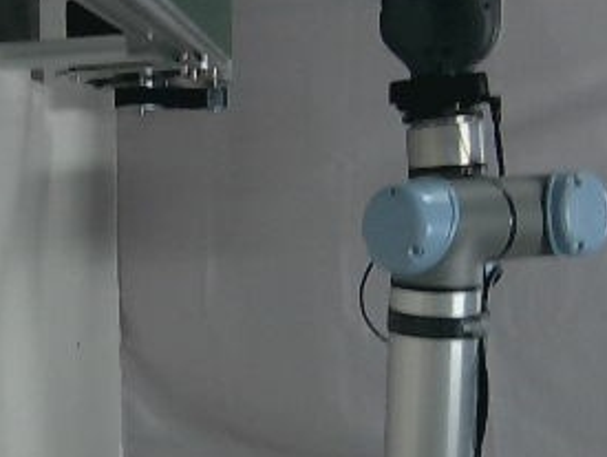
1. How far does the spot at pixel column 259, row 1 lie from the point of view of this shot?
1.33 meters
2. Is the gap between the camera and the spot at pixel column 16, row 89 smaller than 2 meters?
Yes
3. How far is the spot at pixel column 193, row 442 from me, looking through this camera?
1.37 meters
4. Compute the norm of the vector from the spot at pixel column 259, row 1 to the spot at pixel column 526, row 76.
0.35 meters
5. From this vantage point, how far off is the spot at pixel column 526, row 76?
1.32 meters
